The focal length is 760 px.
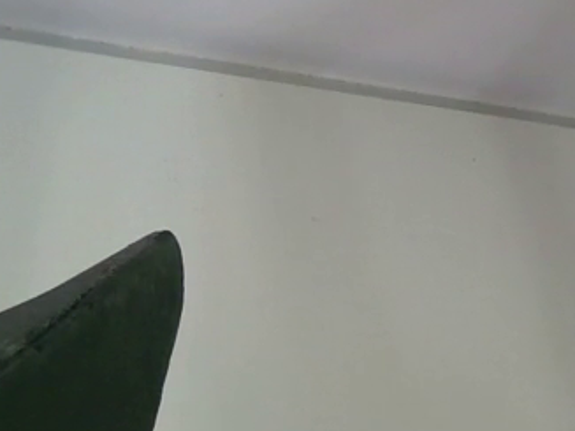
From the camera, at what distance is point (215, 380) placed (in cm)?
63.1

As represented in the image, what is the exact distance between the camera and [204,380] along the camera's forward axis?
24.76 inches

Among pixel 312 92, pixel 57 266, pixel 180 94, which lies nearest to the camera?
pixel 57 266

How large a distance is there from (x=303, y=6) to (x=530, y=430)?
0.47 meters

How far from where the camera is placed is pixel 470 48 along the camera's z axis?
0.85 meters

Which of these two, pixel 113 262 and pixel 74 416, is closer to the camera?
pixel 74 416

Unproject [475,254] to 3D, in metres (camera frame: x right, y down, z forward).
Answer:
(0.197, 0.041, 0.774)

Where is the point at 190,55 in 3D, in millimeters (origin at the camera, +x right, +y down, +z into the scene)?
(-100, -171, 817)

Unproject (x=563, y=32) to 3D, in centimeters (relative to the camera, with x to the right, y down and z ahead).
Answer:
(32.3, -21.4, 83.5)

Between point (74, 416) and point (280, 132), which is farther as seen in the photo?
point (280, 132)

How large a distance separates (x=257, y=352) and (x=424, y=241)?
216 mm

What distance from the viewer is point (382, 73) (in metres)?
0.87

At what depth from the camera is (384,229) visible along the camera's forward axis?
29.89 inches

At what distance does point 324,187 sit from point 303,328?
0.516 feet

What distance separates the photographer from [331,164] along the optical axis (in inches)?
30.97

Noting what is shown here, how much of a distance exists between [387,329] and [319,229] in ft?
0.38

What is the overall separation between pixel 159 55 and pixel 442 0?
0.996 ft

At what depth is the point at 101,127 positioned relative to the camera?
0.73 metres

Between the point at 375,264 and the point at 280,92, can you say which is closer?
the point at 375,264

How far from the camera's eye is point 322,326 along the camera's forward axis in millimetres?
681

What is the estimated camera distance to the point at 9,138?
0.70 m

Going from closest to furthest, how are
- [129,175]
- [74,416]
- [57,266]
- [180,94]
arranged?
[74,416], [57,266], [129,175], [180,94]
